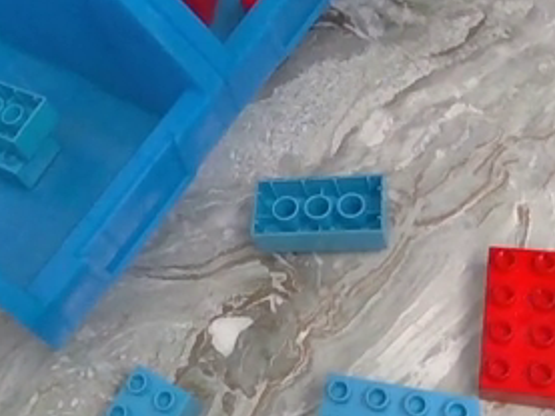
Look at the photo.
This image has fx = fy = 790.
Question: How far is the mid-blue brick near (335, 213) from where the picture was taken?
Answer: Approximately 15.0 in.

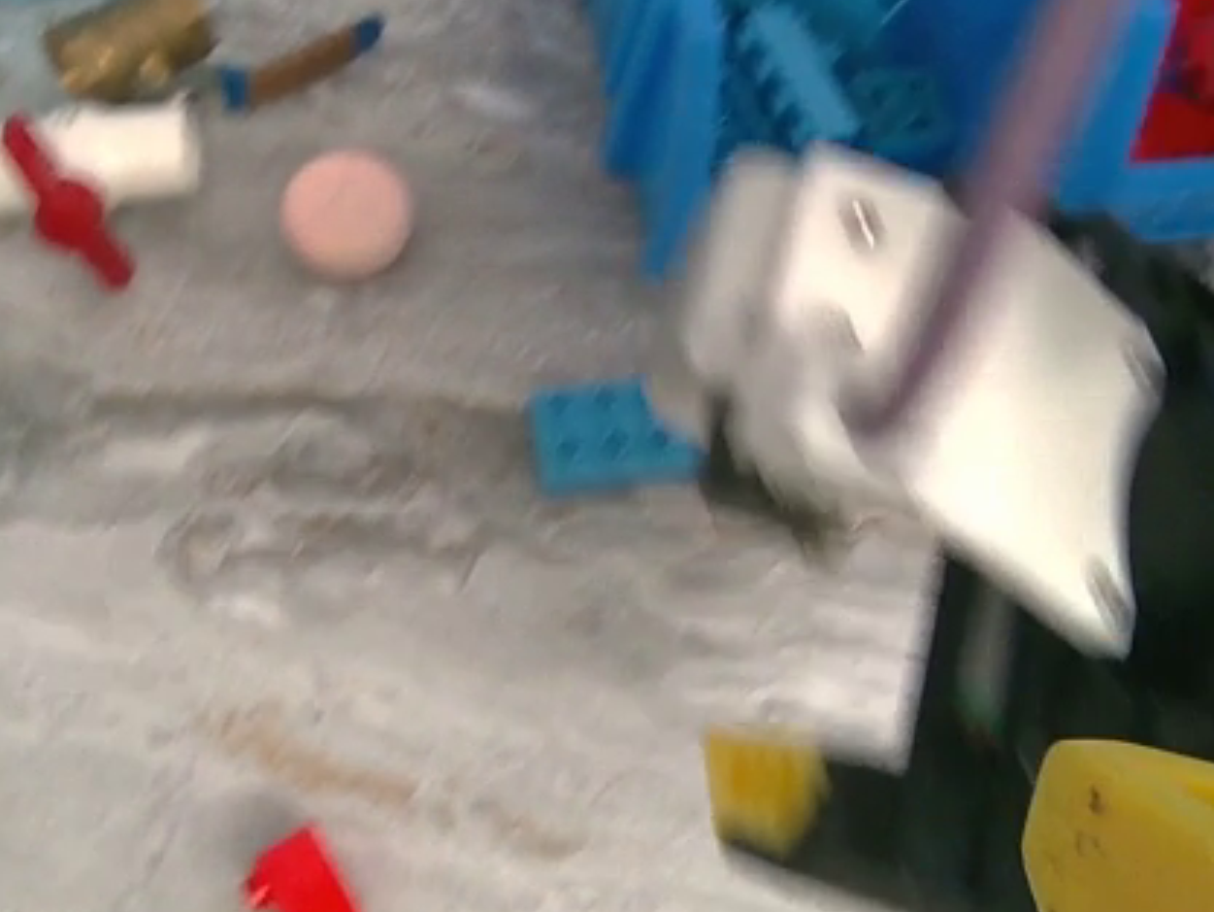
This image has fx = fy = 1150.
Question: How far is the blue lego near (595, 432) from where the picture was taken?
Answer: Approximately 15.3 in.

